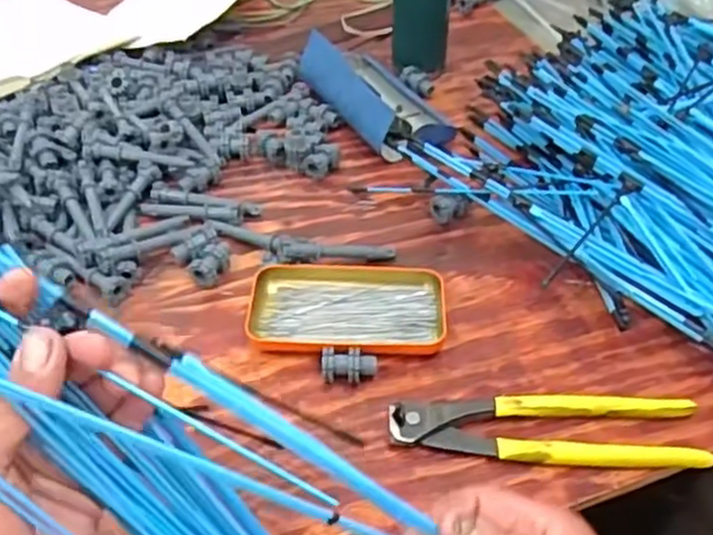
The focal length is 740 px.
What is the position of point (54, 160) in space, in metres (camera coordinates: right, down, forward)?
(-0.274, -0.097, 0.671)

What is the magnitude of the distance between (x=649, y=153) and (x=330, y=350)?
12.41 inches

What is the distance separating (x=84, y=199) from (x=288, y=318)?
8.75 inches

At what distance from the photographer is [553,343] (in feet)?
1.804

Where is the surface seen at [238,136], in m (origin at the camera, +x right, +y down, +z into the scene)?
(-0.114, -0.127, 0.717)

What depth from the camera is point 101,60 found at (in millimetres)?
825

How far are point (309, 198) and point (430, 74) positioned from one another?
0.795ft

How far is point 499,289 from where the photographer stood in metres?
0.595

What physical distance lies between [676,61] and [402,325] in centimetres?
40.1

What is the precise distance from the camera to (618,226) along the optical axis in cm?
58.2

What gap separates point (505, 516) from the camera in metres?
0.349

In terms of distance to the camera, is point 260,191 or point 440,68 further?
point 440,68

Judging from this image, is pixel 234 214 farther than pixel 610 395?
Yes

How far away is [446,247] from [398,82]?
0.805ft

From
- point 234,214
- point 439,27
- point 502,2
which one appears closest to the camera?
point 234,214

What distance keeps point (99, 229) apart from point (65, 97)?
218mm

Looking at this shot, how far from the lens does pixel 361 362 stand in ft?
1.689

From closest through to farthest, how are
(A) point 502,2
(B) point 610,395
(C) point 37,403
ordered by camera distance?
(C) point 37,403
(B) point 610,395
(A) point 502,2

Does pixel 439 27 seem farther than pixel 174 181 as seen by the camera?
Yes

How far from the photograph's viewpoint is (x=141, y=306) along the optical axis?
22.79 inches

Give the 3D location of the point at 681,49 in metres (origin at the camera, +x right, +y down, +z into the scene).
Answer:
(0.320, -0.215, 0.728)

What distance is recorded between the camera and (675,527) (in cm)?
114.7

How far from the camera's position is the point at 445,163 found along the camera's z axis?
62.7 centimetres
